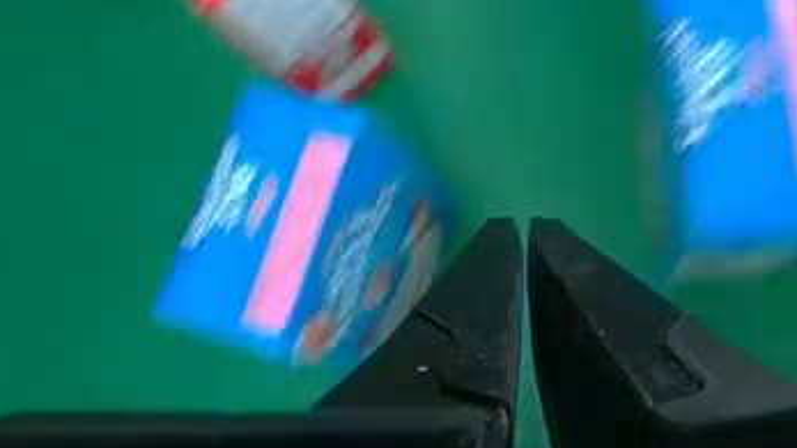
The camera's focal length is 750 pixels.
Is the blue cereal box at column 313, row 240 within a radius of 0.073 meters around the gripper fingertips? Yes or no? no
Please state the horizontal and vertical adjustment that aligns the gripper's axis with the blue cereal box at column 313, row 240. 0.050 meters left; 0.042 meters down
